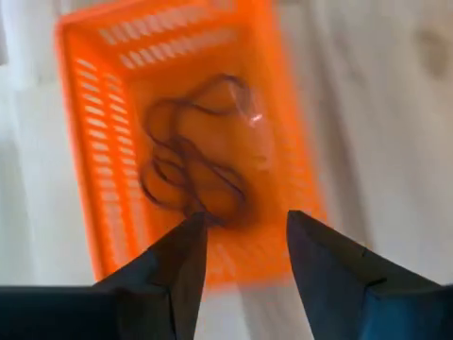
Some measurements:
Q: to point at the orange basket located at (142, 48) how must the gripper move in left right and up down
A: 6.0 centimeters left / 6.3 centimeters up
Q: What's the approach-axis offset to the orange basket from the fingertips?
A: 10.6 centimeters
